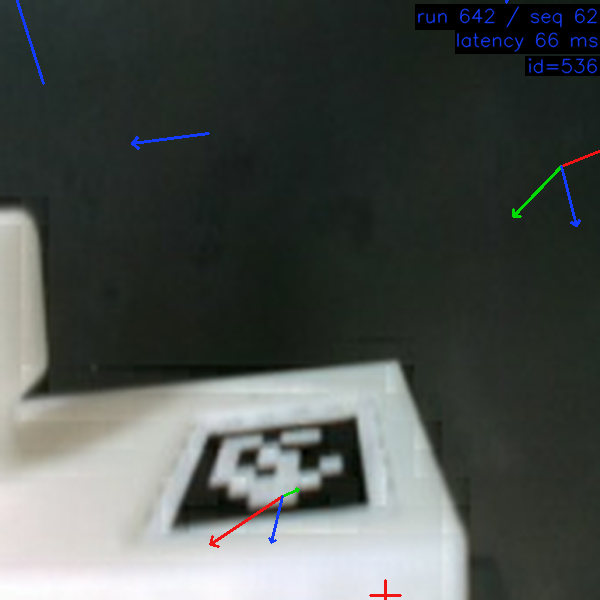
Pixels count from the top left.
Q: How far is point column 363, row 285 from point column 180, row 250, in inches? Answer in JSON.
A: {"answer_in": 1.7}
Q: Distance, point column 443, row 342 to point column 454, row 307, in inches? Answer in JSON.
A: {"answer_in": 0.2}
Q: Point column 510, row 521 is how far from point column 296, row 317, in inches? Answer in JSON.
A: {"answer_in": 2.4}
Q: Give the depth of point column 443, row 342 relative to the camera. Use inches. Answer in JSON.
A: {"answer_in": 5.2}
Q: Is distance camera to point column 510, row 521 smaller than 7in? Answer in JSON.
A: {"answer": true}
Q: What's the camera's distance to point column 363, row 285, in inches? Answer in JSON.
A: {"answer_in": 5.1}
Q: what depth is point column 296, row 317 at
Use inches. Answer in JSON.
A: {"answer_in": 5.2}
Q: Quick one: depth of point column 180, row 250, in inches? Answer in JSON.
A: {"answer_in": 5.1}
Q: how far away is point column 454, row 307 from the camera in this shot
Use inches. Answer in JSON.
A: {"answer_in": 5.1}
